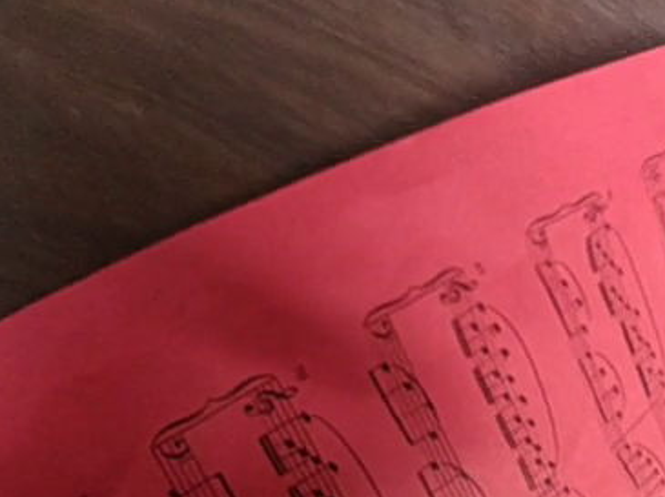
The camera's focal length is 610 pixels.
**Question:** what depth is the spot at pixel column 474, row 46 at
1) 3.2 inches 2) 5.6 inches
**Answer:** 2

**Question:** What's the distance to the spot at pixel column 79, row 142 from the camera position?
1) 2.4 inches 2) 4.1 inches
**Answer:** 2

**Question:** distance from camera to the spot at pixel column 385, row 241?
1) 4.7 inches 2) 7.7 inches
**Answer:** 1

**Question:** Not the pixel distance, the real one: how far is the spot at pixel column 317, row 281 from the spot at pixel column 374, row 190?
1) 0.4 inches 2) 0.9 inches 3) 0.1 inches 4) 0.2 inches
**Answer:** 2

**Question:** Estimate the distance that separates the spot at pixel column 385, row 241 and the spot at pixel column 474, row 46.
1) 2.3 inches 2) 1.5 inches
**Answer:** 1

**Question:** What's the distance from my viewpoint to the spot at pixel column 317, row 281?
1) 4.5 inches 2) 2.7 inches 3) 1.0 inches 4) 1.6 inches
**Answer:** 1

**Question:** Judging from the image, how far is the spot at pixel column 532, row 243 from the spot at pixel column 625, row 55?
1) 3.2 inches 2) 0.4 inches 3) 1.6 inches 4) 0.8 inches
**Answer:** 1

